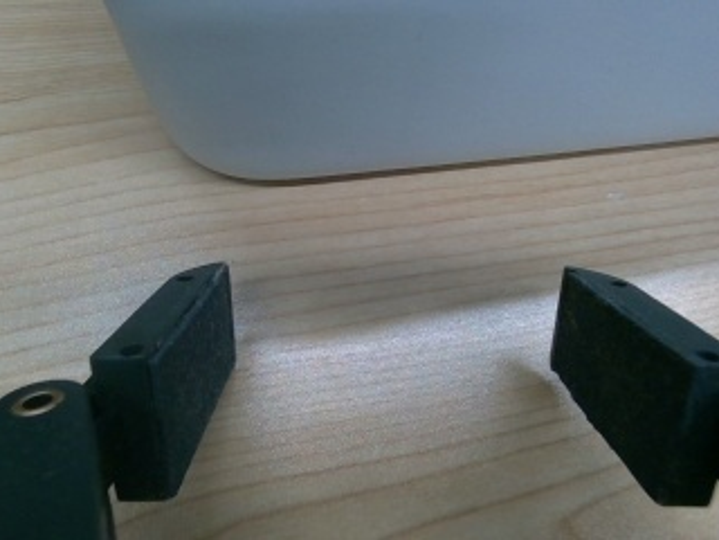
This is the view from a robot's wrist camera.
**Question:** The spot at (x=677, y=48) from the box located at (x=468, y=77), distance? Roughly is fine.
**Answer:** 5 cm.

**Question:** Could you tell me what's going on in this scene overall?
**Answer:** A gripper with two dark fingers is held open over a light wood-grain surface. Beyond the fingers sits a smooth, pale grey object with a rounded corner, only partly in view. Nothing is being held between the fingers.

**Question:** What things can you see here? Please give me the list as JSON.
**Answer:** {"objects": ["pale grey smooth-sided object with a rounded corner", "light wood-grain surface", "two black gripper fingers"]}

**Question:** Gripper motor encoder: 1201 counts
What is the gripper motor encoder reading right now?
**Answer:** The gripper motor encoder reads 1201 counts.

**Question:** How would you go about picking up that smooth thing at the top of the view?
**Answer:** Move back to see the whole of it first, then look for a rim or edge the fingers can grip gently.

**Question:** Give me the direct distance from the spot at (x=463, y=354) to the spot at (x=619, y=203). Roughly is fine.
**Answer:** 7 cm.

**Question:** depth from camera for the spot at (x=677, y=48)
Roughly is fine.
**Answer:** 11 cm.

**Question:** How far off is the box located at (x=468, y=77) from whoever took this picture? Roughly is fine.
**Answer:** 11 cm.

